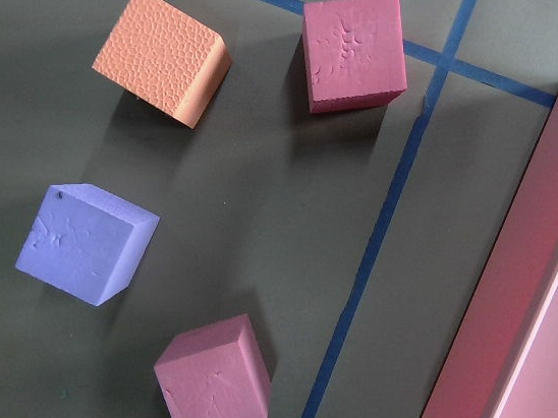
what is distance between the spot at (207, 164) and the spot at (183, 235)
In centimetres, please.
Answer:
approx 5.8 cm
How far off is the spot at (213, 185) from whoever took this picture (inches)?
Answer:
Its depth is about 14.2 in.
